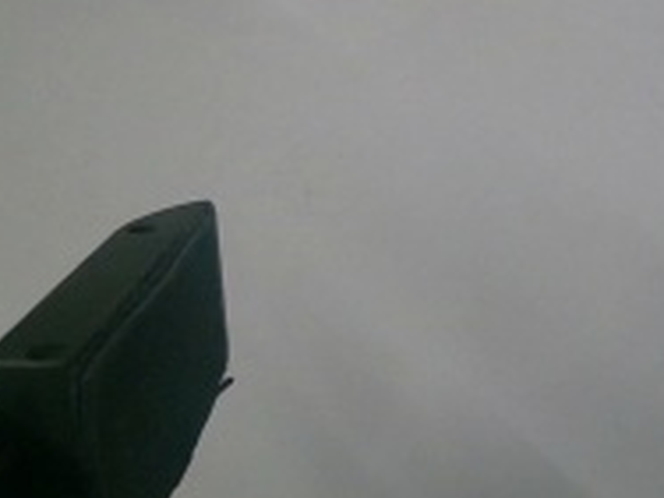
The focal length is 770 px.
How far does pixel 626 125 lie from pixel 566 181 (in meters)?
0.023

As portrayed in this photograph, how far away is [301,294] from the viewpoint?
166mm

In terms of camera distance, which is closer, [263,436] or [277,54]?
[263,436]

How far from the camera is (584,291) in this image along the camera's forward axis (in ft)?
0.508

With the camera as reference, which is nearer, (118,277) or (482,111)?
(118,277)

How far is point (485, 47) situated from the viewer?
0.199 m

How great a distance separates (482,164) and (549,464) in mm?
71

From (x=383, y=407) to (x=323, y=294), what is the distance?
29mm

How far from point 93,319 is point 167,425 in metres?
0.015

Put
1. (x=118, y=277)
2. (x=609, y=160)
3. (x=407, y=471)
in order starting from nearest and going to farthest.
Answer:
(x=118, y=277) → (x=407, y=471) → (x=609, y=160)

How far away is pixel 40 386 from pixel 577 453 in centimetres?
10.1

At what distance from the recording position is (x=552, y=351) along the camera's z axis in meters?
0.149

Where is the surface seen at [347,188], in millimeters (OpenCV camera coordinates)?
(4, -14, 180)

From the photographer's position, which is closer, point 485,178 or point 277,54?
point 485,178

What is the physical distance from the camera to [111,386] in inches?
2.83

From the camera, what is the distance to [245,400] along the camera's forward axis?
155 mm

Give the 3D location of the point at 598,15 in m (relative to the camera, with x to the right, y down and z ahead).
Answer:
(0.073, -0.064, 0.200)

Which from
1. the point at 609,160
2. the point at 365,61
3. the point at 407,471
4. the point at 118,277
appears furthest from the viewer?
the point at 365,61

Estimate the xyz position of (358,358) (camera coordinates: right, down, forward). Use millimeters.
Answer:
(6, 22, 156)

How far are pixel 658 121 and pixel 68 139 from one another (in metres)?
0.148

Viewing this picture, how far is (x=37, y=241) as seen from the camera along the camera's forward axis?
0.612ft

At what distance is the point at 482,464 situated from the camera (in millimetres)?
140

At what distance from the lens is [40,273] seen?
181 mm
